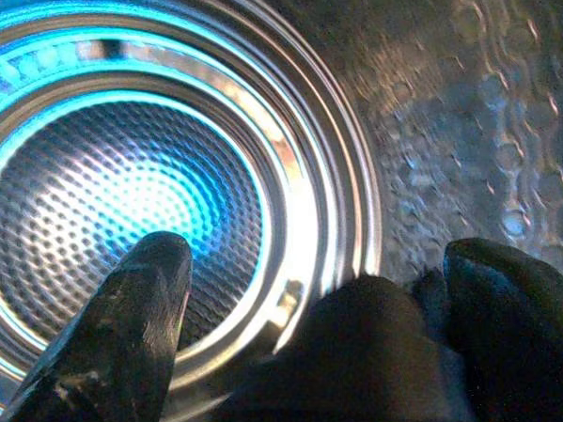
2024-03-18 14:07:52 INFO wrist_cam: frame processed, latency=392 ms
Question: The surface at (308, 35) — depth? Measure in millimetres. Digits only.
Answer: 455

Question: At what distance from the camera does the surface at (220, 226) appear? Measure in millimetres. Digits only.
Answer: 473

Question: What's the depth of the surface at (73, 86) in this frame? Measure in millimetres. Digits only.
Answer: 403

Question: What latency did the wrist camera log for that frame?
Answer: 392 ms

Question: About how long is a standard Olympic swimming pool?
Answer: 50 metres

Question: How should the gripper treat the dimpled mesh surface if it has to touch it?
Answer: Gently, without pressing or scraping

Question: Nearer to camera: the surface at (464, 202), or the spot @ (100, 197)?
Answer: surface at (464, 202)

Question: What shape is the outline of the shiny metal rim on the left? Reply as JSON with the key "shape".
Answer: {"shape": "circle"}

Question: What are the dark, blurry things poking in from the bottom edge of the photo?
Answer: Probably the gripper's fingers

